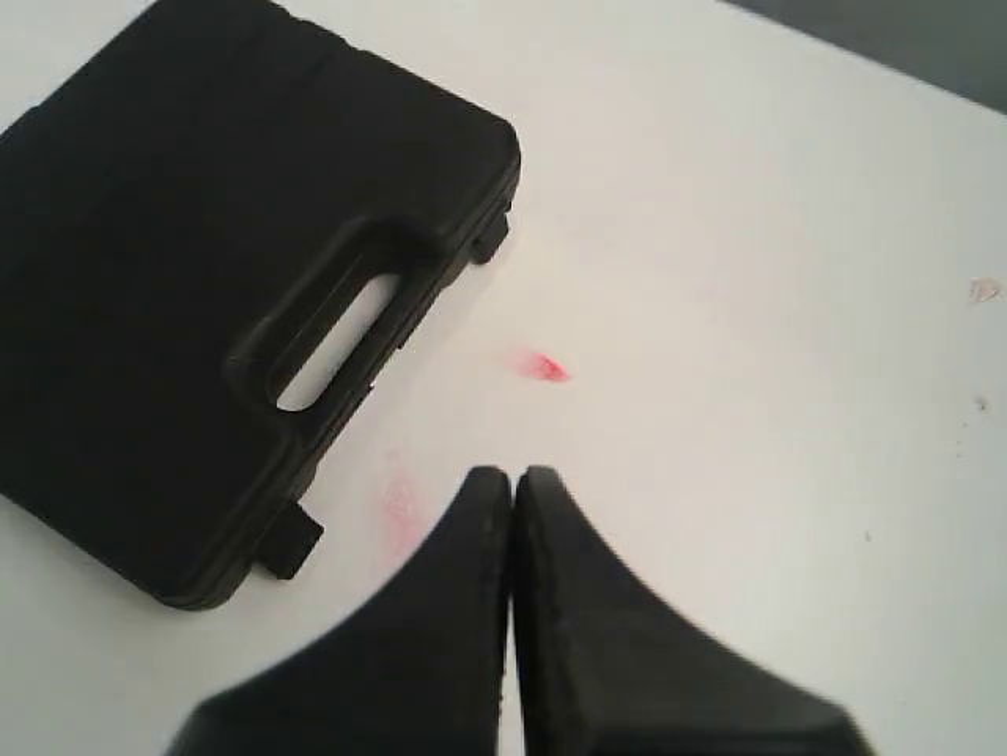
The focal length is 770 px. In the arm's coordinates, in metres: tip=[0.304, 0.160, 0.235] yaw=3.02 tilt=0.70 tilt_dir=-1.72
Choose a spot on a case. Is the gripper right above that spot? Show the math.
Case: pixel (208, 192)
Where the gripper would land: (476, 606)
Error right in the picture ≈ -0.135 m
Error up in the picture ≈ 0.186 m
Picture right, in the arm's axes = (cos(yaw), sin(yaw)) = (cos(3.02), sin(3.02)) = (-0.993, 0.121)
Picture up, in the arm's axes = (-sin(yaw), cos(yaw)) = (-0.121, -0.993)
Move = error right × picture right + error up × picture up = -0.135 × (-0.993, 0.121) + 0.186 × (-0.121, -0.993) = (0.112, -0.201) m
New position = tip + move = (0.304, 0.160) + (0.112, -0.201) = (0.416, -0.041) m
Length of the move = √(0.112² + (-0.201)²) = 0.230 m
Lined up (within 0.02 m)? 0.230 ≥ 0.02, so no
